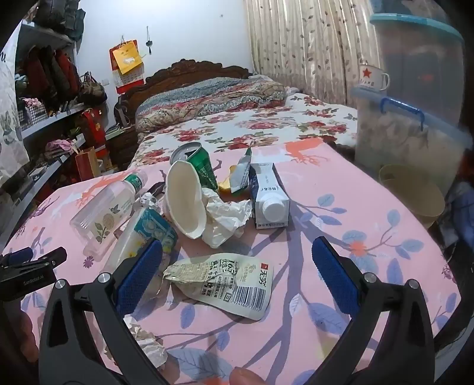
Prompt: Tell me the distance from the camera to the white box seen at (270,201). Measure in centimetres.
Response: about 21.8 centimeters

Prompt: Does the white box seen at (270,201) measure wider than 8 centimeters across?
Response: no

